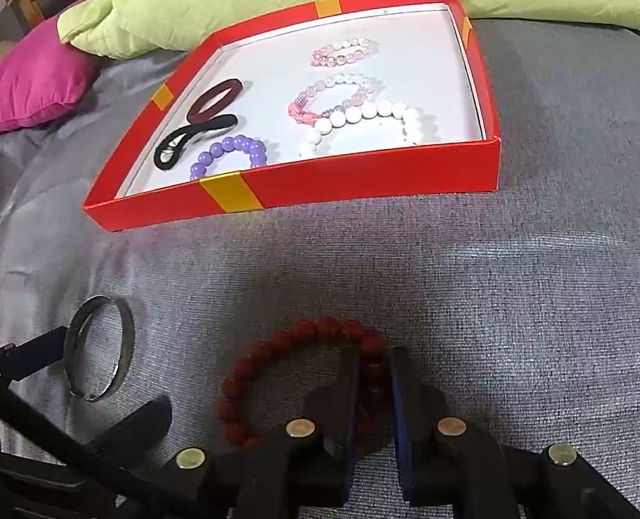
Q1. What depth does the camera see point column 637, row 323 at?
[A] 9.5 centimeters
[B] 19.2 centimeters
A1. A

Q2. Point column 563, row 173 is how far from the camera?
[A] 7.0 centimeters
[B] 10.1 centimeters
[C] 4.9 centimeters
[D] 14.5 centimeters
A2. D

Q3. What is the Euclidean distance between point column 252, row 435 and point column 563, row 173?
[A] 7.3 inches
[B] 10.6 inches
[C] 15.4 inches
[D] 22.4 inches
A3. A

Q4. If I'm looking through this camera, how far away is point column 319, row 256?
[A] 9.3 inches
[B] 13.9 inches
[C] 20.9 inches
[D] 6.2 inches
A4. D

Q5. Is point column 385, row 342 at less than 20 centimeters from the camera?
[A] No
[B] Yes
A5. B

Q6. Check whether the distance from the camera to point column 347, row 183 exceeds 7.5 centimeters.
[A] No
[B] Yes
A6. B

